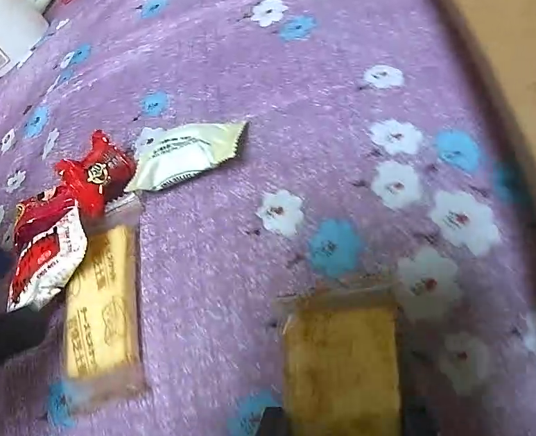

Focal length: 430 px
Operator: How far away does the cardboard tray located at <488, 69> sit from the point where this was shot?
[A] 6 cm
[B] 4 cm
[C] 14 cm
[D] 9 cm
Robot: C
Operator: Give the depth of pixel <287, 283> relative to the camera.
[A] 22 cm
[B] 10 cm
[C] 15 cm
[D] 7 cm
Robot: C
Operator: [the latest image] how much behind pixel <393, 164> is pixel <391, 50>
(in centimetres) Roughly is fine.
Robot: 4 cm
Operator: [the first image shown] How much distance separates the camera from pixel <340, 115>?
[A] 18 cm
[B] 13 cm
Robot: A
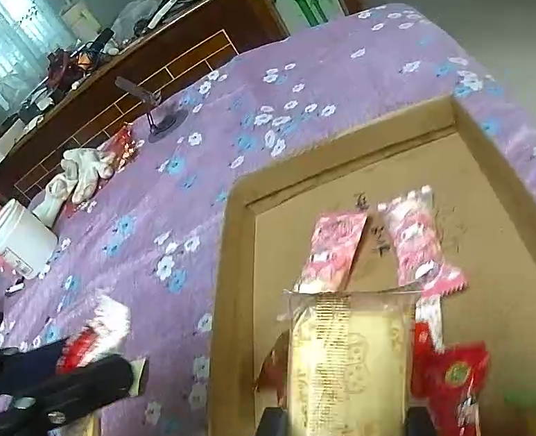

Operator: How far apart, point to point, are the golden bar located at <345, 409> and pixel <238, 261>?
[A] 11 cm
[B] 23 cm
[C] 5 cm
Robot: B
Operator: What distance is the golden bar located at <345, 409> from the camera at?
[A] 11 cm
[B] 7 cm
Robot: A
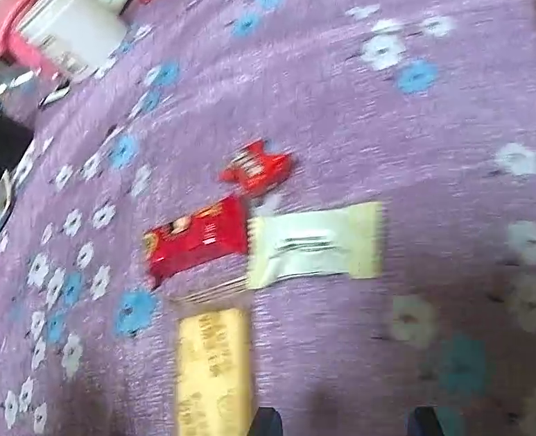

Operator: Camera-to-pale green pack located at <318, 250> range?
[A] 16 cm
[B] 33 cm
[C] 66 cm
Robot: A
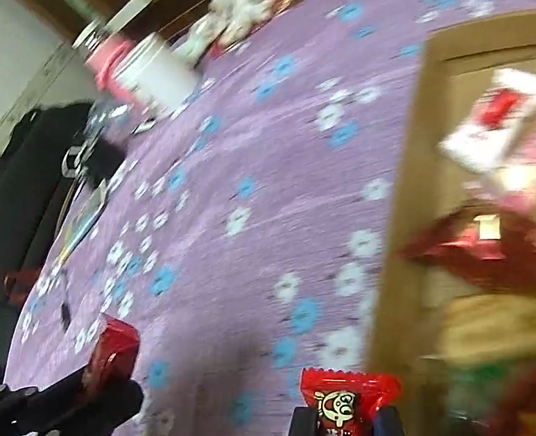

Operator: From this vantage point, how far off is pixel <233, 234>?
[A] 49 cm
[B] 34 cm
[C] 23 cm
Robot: B
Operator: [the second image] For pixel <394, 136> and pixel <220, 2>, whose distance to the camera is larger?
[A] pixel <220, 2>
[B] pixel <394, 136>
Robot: A
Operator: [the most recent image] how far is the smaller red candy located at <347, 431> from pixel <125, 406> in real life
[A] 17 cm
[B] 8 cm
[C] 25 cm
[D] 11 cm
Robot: D
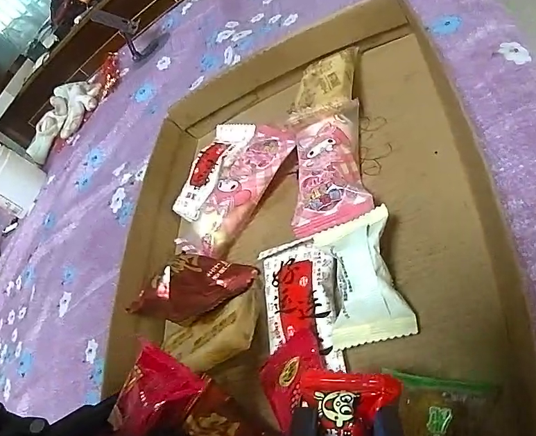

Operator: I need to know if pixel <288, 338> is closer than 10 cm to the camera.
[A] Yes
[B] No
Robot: B
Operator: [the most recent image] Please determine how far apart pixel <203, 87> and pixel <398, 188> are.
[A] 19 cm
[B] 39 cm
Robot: A
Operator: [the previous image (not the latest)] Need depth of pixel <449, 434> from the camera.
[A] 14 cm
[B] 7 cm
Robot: A
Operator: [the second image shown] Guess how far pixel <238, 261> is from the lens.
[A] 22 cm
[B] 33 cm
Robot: B
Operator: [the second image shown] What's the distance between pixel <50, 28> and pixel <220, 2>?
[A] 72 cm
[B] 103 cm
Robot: A
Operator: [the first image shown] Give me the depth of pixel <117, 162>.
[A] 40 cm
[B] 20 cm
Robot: B
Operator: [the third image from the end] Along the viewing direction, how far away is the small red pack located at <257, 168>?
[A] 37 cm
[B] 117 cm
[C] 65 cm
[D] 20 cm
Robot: D
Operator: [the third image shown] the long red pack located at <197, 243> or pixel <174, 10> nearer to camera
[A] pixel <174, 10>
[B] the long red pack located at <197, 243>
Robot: B
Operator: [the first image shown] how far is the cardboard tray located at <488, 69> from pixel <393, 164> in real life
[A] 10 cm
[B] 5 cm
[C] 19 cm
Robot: B
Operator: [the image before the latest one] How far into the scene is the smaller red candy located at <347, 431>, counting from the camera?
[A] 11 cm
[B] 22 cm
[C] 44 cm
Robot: A
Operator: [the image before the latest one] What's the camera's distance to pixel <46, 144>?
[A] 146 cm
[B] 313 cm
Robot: A
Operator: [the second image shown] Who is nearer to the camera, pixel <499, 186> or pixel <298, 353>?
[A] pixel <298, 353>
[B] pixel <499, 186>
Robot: A
